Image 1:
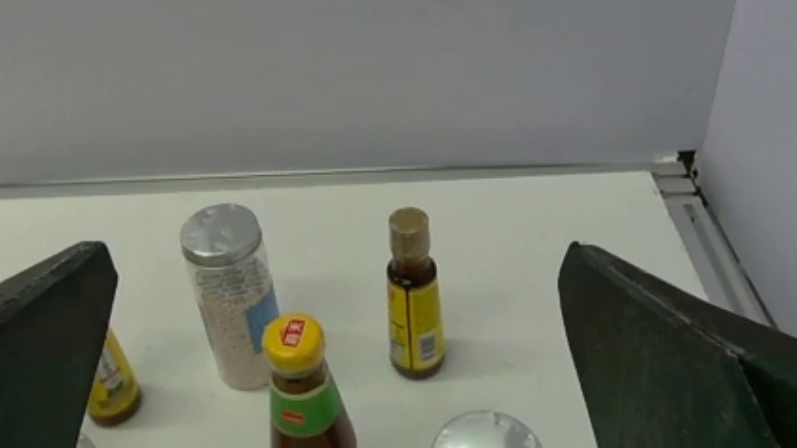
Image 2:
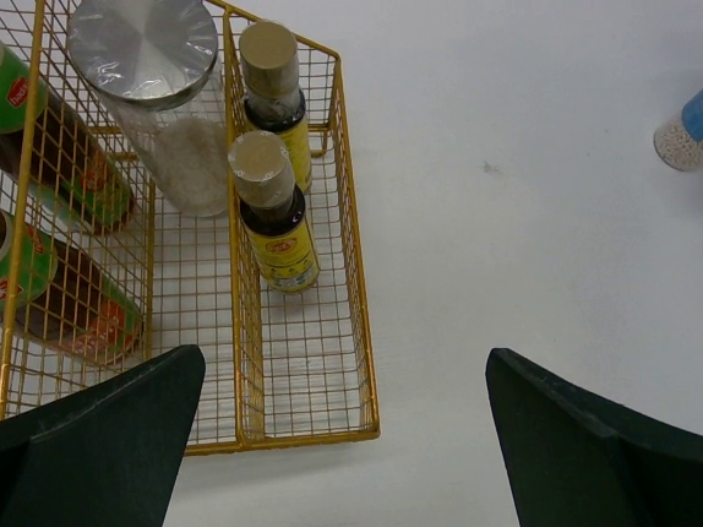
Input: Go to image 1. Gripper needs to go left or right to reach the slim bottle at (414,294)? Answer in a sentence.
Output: Relative to my fingers, the slim bottle at (414,294) is on my right.
